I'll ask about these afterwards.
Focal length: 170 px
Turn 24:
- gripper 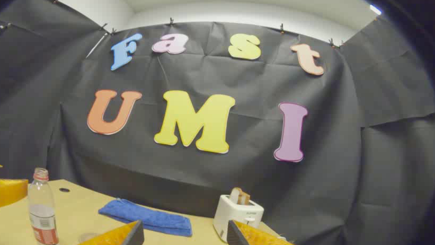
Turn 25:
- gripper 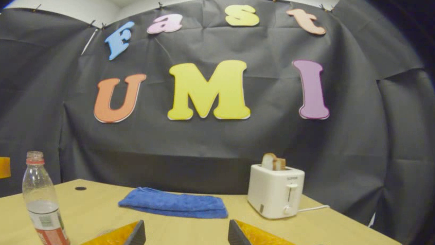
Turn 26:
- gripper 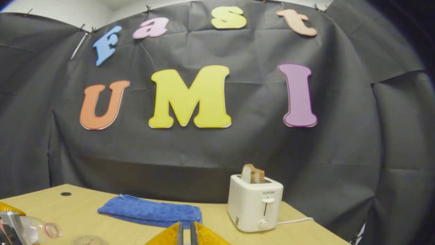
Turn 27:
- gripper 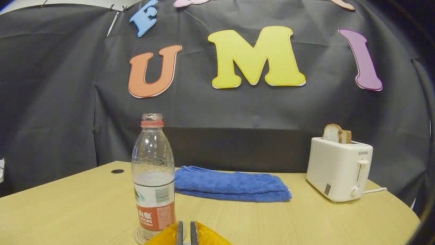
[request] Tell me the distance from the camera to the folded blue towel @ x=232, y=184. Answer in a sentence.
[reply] Measured from the camera, the folded blue towel @ x=232, y=184 is 0.439 metres away.
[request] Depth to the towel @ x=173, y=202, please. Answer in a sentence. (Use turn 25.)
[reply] Seen from the camera, the towel @ x=173, y=202 lies at a depth of 0.474 metres.
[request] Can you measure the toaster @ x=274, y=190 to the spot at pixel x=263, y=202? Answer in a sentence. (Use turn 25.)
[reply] The straight-line distance between the toaster @ x=274, y=190 and the spot at pixel x=263, y=202 is 0.066 metres.
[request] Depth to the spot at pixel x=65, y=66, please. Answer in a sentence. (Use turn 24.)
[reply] The range from the camera to the spot at pixel x=65, y=66 is 0.776 metres.
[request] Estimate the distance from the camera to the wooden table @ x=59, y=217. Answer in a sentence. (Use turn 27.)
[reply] Seen from the camera, the wooden table @ x=59, y=217 lies at a depth of 0.186 metres.
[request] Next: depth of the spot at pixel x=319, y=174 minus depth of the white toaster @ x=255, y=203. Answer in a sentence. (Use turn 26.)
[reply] Depth-wise, the spot at pixel x=319, y=174 exceeds the white toaster @ x=255, y=203 by 0.176 metres.
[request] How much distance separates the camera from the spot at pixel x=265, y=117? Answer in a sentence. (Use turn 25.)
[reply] The spot at pixel x=265, y=117 sits 0.661 metres from the camera.
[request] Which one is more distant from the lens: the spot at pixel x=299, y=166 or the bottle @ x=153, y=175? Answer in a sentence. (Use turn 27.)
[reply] Seen from the camera, of the spot at pixel x=299, y=166 and the bottle @ x=153, y=175 the further one is the spot at pixel x=299, y=166.
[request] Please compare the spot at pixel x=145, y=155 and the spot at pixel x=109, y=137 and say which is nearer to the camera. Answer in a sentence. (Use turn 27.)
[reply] In the comparison between the spot at pixel x=145, y=155 and the spot at pixel x=109, y=137, the closer to the camera is the spot at pixel x=145, y=155.
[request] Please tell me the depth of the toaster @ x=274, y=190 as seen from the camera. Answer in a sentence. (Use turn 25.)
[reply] Looking through the camera, the toaster @ x=274, y=190 is about 0.418 metres away.
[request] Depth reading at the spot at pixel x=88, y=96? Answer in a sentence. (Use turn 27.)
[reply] The camera depth at the spot at pixel x=88, y=96 is 0.769 metres.
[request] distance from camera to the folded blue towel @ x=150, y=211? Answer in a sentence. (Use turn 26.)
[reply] The depth of the folded blue towel @ x=150, y=211 is 0.452 metres.
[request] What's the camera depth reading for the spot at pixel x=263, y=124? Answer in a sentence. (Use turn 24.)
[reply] Measured from the camera, the spot at pixel x=263, y=124 is 0.760 metres away.
